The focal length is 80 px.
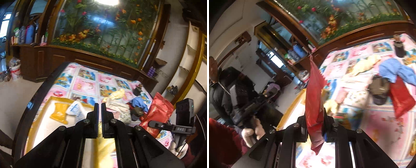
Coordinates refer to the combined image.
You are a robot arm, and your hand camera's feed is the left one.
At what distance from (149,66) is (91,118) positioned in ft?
5.766

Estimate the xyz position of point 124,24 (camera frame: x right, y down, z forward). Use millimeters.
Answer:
(413, -996, 991)

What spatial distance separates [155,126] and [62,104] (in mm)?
302

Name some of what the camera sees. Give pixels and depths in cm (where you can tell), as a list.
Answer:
- flower display [101, 32]: 106.9 cm
- cream plush [118, 94]: 42.8 cm
- blue cloth [139, 102]: 38.9 cm
- patterned cloth [85, 82]: 47.1 cm
- white-blue packet [76, 110]: 25.5 cm
- white bucket [15, 72]

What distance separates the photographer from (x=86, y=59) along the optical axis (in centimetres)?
122.6

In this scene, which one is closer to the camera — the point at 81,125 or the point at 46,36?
the point at 81,125

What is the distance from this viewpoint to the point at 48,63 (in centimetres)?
117.0

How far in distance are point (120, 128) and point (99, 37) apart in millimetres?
1328

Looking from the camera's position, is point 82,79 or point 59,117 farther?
point 82,79

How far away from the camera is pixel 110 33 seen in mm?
1093

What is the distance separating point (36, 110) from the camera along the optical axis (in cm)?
21.5

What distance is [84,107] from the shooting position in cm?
29.1

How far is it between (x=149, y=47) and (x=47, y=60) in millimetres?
1901

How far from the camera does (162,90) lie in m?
1.319

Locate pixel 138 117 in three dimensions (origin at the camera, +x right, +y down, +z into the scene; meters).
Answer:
(0.179, 0.150, 0.317)

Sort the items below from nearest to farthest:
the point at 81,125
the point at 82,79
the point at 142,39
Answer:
the point at 81,125 < the point at 82,79 < the point at 142,39

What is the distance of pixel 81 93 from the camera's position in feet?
1.267

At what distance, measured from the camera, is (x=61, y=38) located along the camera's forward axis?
1.033 m
